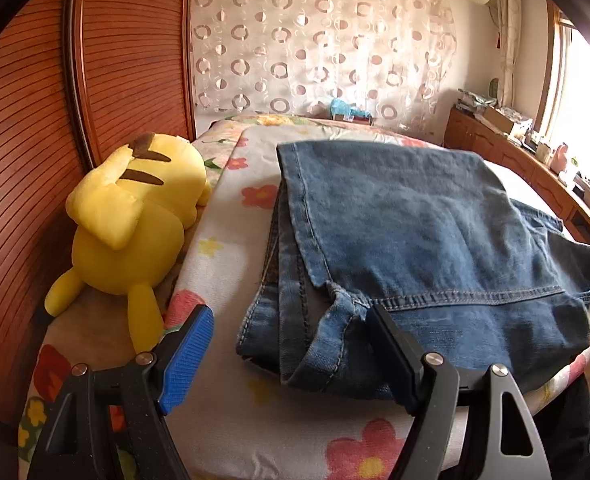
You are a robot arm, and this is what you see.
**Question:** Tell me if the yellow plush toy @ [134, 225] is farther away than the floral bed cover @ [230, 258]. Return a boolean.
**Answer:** True

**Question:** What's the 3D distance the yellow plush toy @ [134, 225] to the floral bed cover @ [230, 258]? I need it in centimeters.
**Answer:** ~25.4 centimeters.

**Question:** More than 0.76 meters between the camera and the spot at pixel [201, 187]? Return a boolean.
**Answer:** False

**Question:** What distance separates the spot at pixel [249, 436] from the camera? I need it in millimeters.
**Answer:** ~93 millimeters.

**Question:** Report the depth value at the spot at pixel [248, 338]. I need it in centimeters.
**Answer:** ~11.6 centimeters.

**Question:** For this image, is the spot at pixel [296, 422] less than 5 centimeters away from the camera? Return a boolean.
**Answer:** False

